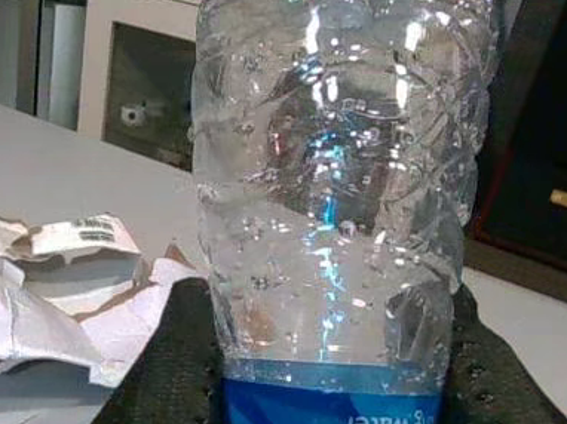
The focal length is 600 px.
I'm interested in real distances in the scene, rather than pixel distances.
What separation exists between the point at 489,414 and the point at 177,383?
33 millimetres

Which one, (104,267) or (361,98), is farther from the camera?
(104,267)

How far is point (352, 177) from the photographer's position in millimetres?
73

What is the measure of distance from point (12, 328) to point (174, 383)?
276 mm

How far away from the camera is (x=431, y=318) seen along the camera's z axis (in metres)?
0.070

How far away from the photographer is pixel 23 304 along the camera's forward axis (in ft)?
1.091

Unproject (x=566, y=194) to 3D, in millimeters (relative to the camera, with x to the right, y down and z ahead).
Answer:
(458, -26, 995)

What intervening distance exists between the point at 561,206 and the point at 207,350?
3.419 ft

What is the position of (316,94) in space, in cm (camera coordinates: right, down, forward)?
(0.4, -1.4, 7.5)

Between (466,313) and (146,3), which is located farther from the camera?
(146,3)

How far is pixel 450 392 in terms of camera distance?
2.69 inches

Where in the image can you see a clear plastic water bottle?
(334, 205)

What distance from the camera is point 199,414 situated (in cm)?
6.1

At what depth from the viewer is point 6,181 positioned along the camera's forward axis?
1.872 feet

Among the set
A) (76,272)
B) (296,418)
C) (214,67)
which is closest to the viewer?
(296,418)

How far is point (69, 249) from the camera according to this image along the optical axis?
399 millimetres

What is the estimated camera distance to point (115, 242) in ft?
1.379

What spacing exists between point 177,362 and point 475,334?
3.7 centimetres
